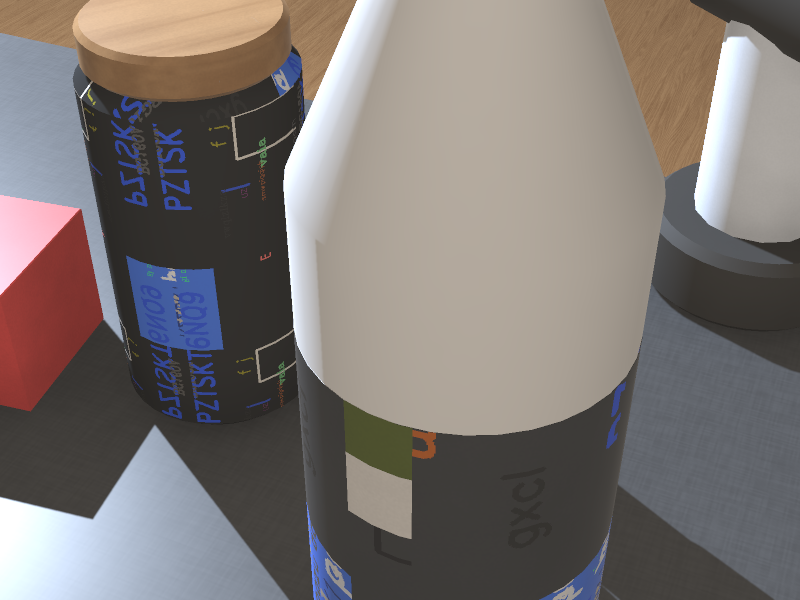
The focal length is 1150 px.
| distance camera to the jar at pixel [195, 195] (inches) | 14.5 |
| the point at [439, 521] camera depth (inches) | 9.4 |
| distance from camera to the point at [457, 303] (inches) | 8.0 |
| the point at [402, 43] depth value (inches) | 7.7 |
| the point at [708, 137] camera range (inches) | 18.6 |
| estimated depth of the point at [751, 149] (inches) | 17.7 |
| measured depth of the point at [703, 120] (inches) | 82.2 |
| viewer distance to the point at [349, 343] (inches) | 8.7 |
